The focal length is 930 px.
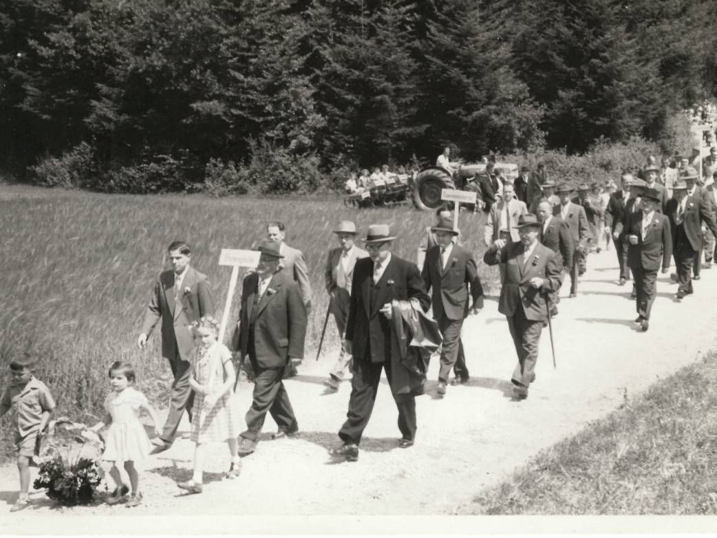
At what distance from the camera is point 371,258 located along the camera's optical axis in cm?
856

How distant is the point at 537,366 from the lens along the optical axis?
11.3 m

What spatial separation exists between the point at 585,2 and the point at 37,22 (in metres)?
26.1

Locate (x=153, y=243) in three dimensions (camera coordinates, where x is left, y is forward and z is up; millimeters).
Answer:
(4083, 18562, 513)

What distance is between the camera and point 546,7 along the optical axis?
40781 mm

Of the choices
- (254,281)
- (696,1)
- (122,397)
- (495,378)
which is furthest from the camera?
(696,1)

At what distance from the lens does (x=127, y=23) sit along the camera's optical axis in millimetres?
42000

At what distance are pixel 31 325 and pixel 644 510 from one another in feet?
23.4

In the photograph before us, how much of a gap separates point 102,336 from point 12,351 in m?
1.07

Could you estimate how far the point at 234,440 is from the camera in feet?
25.9

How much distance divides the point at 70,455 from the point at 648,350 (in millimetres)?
7197

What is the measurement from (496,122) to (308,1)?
11780 millimetres

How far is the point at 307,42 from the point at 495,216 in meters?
28.4

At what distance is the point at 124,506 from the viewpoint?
24.2ft

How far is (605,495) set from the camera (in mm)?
7344

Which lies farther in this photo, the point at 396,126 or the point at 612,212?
the point at 396,126

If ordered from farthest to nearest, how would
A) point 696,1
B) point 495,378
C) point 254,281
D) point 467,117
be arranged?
point 696,1, point 467,117, point 495,378, point 254,281

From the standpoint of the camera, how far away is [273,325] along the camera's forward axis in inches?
336

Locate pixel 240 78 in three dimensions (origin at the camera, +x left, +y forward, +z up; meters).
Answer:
(4.77, 37.78, 7.70)

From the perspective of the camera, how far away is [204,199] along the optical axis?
3588 centimetres

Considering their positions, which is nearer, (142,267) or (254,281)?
(254,281)

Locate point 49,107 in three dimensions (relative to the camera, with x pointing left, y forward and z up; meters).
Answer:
(15.12, 45.75, 7.91)

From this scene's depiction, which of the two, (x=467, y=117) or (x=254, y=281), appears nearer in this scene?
(x=254, y=281)
